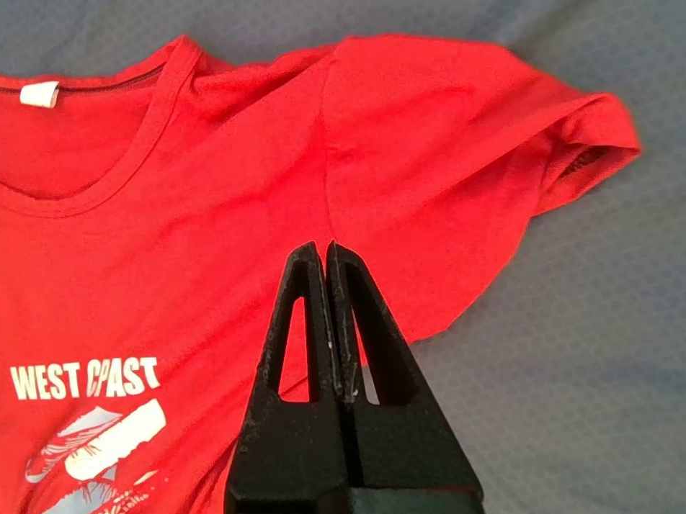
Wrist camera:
- Tell me how wide the sleeve at [471, 145] is. A rough figure will do. Use a full sentence.
- The physical width of the sleeve at [471, 145] comes out to 0.14m.
- How far from the small white neck label at [39, 94] is the T-shirt at [70, 232]? A rough figure will do. Use a full sentence.
- The real-world distance between the T-shirt at [70, 232] and the small white neck label at [39, 94] is approximately 0.10m.
- Find the depth of the T-shirt. A rough figure will do. Tell me briefly.
- The distance from the camera to the T-shirt is 0.33m.
- What's the distance to the small white neck label from the camera position? A rough figure will do. Use a full sentence.
- The small white neck label is at a depth of 0.31m.
- Report the depth value at the sleeve at [471, 145]. A rough figure will do. Use a full sentence.
- The distance from the camera to the sleeve at [471, 145] is 0.25m.
